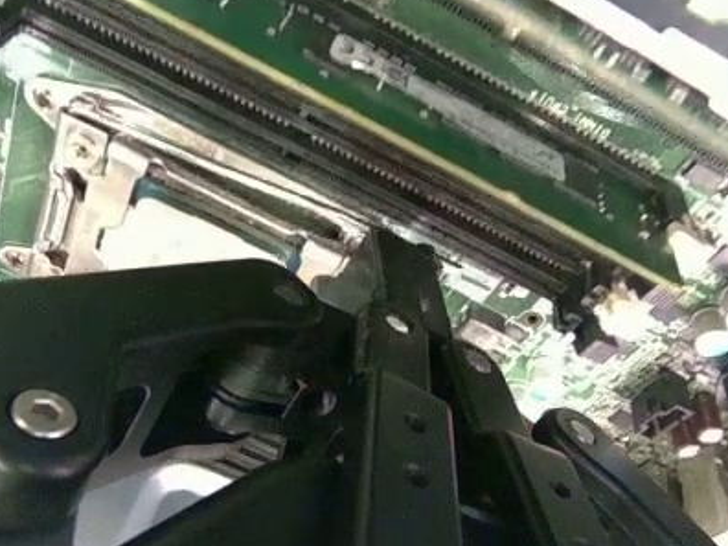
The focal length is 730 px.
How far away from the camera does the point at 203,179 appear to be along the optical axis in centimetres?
17.0

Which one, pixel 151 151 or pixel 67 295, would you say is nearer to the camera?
pixel 67 295

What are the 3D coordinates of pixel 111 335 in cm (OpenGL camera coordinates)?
(-3.1, -0.8, -8.8)

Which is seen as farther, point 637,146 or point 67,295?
point 637,146

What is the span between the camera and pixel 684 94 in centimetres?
7.0

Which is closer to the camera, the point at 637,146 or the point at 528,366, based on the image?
the point at 637,146

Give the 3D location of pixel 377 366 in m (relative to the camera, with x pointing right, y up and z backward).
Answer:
(0.002, -0.014, -0.109)

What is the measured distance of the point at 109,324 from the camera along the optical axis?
0.293ft

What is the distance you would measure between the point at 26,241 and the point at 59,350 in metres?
0.130

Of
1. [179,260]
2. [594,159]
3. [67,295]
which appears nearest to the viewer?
[67,295]

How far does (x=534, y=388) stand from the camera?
19.9cm

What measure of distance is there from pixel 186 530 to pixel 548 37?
0.191 feet

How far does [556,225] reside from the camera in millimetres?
126

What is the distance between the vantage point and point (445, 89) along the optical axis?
13.8 centimetres

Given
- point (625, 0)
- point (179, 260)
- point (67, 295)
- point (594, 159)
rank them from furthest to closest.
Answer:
point (179, 260) > point (594, 159) > point (67, 295) > point (625, 0)

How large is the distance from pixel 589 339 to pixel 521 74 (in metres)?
0.059

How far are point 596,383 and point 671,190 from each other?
0.210ft

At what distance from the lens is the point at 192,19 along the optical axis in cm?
11.5

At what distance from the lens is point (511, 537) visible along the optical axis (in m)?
0.089

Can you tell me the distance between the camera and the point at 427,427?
93mm

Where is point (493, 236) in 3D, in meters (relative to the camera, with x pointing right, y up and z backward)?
(0.029, 0.008, -0.167)

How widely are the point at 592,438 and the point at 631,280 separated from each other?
0.141ft

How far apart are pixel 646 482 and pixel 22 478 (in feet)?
0.303
